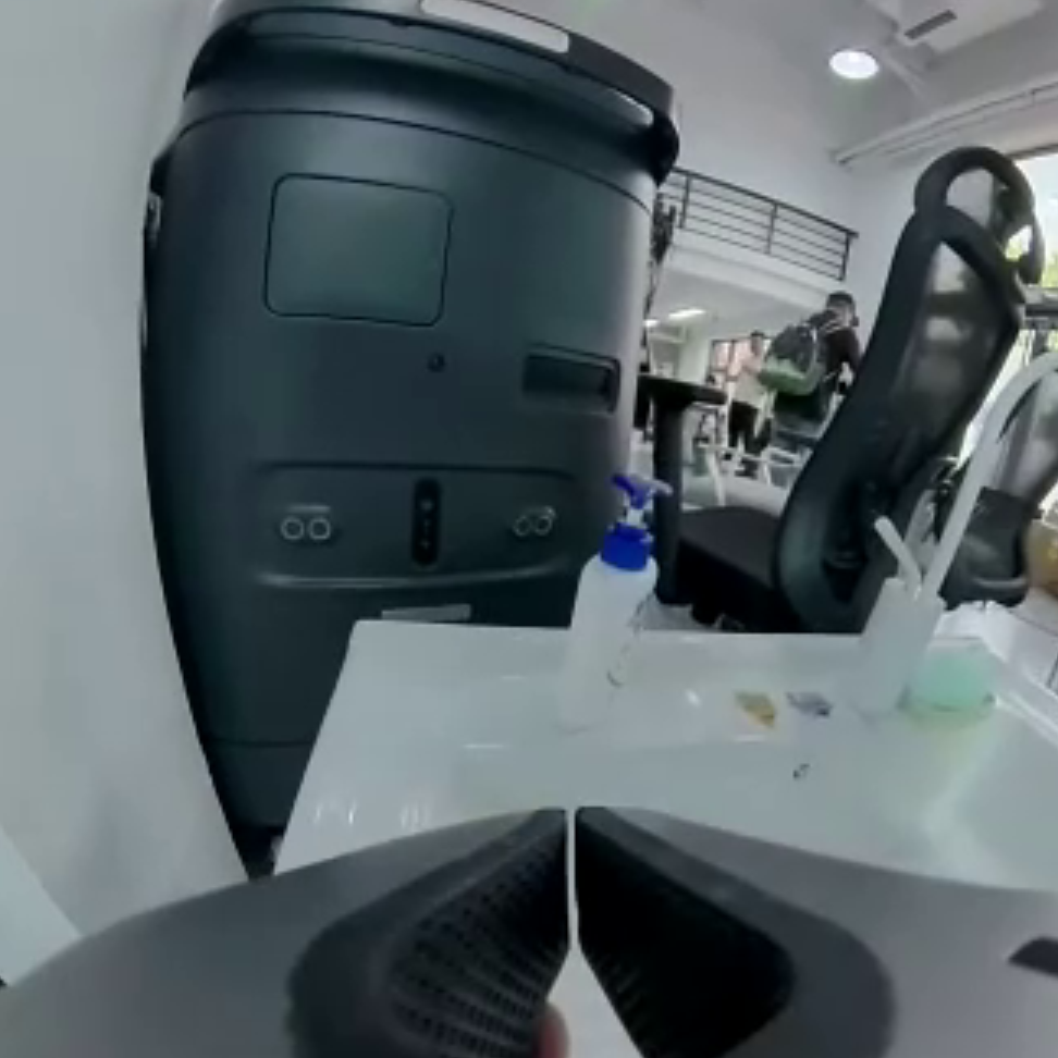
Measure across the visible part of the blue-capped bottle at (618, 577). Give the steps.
True size ~ 17.0 cm
Edges: (567, 726), (651, 482)
Size in pixels = sqrt((651 - 567)**2 + (726 - 482)**2) = 258 px
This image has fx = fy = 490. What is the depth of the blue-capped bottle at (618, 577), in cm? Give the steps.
Depth = focal length * true size / size in pixels = 490 * 17.0 / 258 = 32.3 cm
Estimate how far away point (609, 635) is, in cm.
30.9
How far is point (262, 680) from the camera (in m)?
0.458
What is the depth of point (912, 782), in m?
0.338
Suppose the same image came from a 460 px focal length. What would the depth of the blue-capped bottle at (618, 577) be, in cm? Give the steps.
Depth = focal length * true size / size in pixels = 460 * 17.0 / 258 = 30.3 cm
